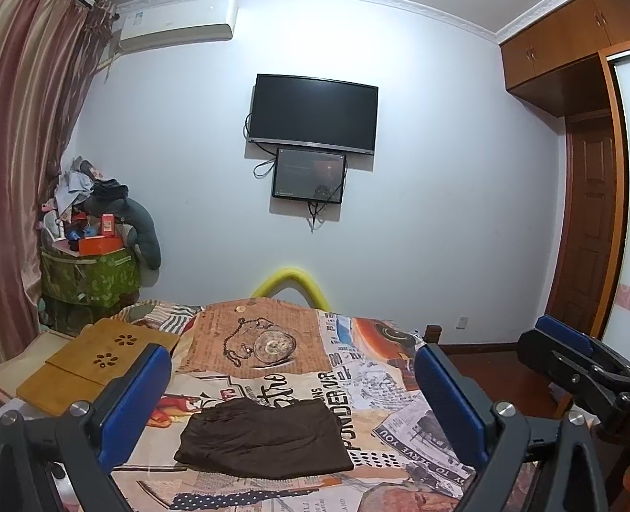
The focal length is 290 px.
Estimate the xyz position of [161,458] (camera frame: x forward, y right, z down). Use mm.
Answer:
(337, -241, 326)

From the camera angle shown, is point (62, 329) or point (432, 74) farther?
point (432, 74)

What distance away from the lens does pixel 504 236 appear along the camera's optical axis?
1.88 metres

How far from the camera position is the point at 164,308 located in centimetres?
111.4

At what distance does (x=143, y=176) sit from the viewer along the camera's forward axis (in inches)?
62.17

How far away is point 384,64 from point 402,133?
0.49m

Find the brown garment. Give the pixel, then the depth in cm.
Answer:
(263,437), 41.5 cm

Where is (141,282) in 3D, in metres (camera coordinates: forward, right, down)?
(1.703, -1.160, 0.176)

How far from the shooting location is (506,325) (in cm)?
207.4

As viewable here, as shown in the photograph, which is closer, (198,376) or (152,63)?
(198,376)

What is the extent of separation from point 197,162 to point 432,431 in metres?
1.73

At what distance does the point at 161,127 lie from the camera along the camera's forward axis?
1.53 meters

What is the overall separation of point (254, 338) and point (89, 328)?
0.60 metres

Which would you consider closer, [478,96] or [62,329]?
[62,329]

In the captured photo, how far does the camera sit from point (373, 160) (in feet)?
5.54

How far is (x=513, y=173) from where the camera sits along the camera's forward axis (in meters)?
1.79

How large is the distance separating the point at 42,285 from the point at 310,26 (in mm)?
2340

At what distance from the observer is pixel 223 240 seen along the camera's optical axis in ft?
5.59
